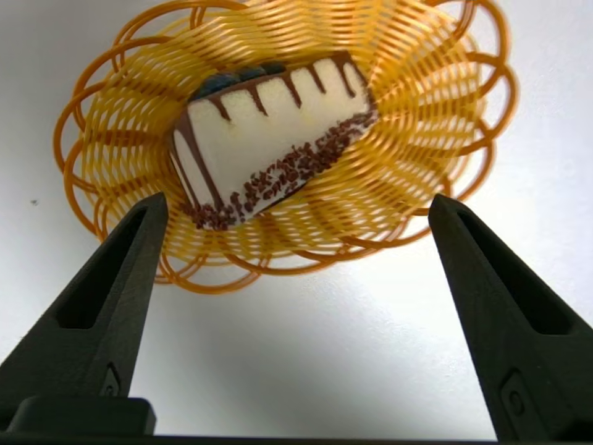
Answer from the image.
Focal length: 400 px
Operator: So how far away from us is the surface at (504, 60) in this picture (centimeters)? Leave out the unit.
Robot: 20.6
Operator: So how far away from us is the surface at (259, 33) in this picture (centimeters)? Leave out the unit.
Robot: 16.7
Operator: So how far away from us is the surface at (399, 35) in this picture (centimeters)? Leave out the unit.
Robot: 17.5
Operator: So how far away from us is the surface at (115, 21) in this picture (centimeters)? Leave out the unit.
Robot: 19.4
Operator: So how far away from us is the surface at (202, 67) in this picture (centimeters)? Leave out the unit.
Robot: 17.3
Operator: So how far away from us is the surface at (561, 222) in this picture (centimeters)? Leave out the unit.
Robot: 23.1
